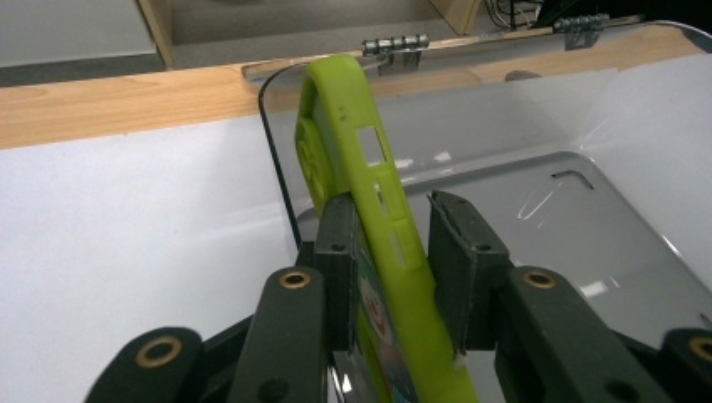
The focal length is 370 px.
the point at <24, 39> camera depth (cm) ... 108.5
sensor-to-point at <39, 155> distance (cm) ... 23.4
closest to lens, the point at <198, 197> or the point at <375, 22> ... point at <198, 197>
farther target (the point at <220, 217>, the point at <694, 163>) ... point at <694, 163>
the point at <435, 131> depth estimate (cm) ... 22.6
Euclidean the point at <220, 217>–the point at <694, 163> (cm) ... 34.1
